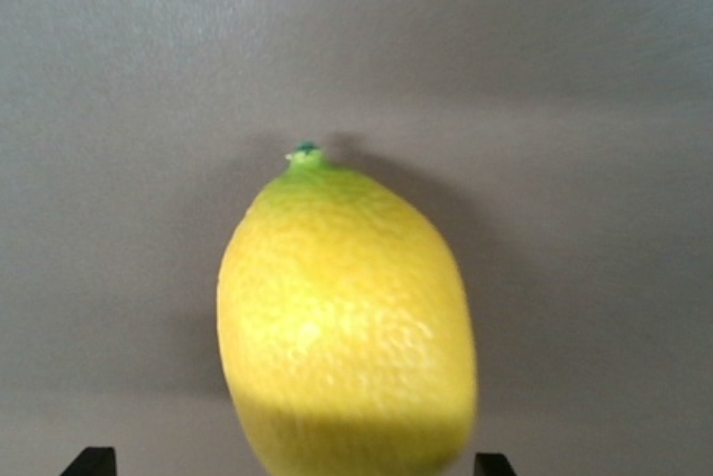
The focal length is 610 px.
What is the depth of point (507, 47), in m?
0.151
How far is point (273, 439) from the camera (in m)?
0.134
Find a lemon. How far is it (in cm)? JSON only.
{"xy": [348, 344], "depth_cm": 12.3}
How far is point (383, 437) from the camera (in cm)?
12.8
